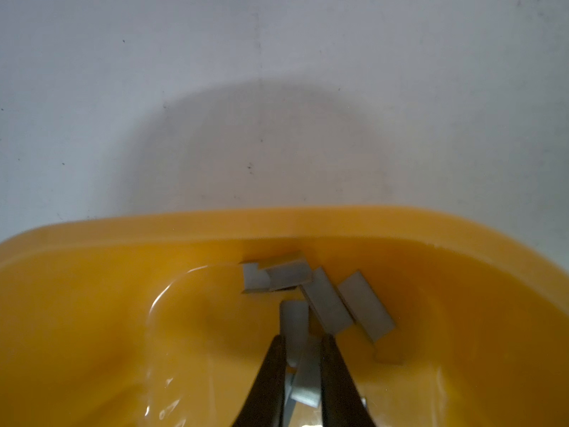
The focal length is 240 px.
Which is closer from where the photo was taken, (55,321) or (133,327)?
(55,321)

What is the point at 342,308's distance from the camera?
0.097m

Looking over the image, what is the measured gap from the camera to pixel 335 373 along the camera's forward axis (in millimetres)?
72

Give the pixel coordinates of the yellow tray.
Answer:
(295, 221)

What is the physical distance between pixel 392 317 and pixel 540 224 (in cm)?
6.9

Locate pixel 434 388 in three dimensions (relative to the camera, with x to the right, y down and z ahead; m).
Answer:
(0.061, 0.066, 0.092)

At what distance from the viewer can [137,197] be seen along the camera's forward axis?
0.126 metres

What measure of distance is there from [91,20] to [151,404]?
18.6cm

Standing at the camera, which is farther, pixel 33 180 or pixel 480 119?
pixel 33 180

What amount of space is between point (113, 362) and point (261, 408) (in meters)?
0.079

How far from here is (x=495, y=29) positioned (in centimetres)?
9.4

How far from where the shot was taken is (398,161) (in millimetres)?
101

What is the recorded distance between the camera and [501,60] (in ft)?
0.305

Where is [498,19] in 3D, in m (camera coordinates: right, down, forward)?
(0.091, -0.078, 0.094)

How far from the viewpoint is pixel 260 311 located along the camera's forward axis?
0.107 metres

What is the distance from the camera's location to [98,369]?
0.331 ft

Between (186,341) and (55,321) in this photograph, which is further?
(186,341)

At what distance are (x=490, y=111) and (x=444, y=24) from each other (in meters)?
0.041
